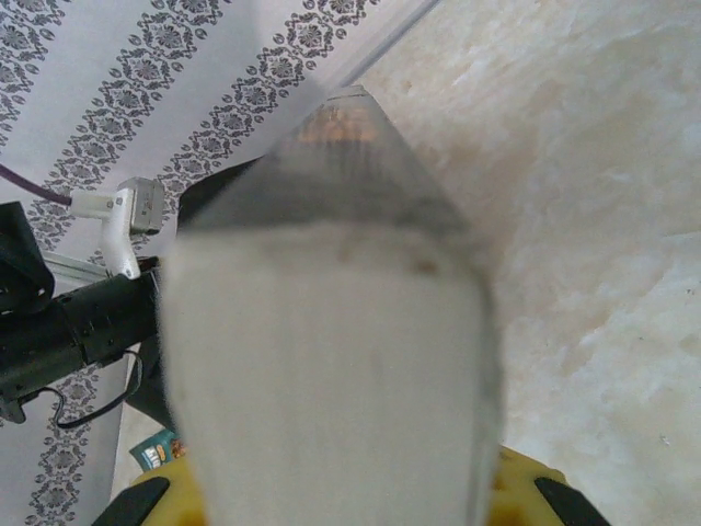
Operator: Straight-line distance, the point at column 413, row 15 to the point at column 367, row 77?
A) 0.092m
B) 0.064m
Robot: A)
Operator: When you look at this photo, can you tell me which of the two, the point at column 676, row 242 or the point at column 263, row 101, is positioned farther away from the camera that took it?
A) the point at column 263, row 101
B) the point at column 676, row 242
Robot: A)
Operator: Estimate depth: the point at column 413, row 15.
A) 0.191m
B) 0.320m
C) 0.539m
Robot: C)
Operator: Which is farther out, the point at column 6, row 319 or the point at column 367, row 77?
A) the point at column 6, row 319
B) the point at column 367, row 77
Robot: B)
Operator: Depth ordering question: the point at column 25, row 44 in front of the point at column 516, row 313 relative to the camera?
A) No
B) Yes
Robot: A)
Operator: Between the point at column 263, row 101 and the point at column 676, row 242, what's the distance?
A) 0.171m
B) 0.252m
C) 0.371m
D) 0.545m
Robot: D)
